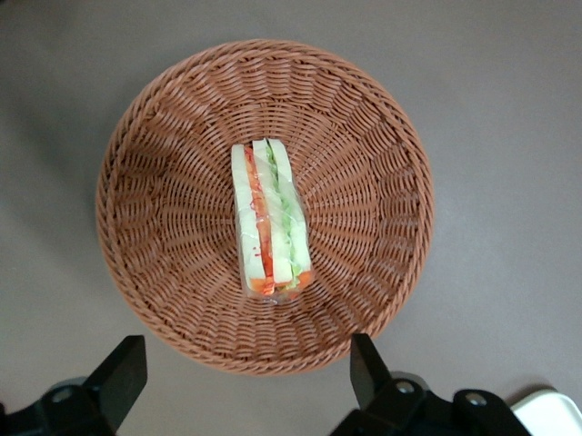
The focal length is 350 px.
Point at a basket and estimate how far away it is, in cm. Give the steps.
Position in the image: (239, 93)
Endpoints: (96, 207), (432, 207)
Size in the image = 432 - 96 = 336 px
Actual size ≈ 28.9 cm
Depth = focal length × actual size / size in the image = 350 × 28.9 / 336 = 30.1 cm
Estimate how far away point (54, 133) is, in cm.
33.9
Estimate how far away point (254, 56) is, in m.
0.285
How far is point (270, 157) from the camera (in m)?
0.305
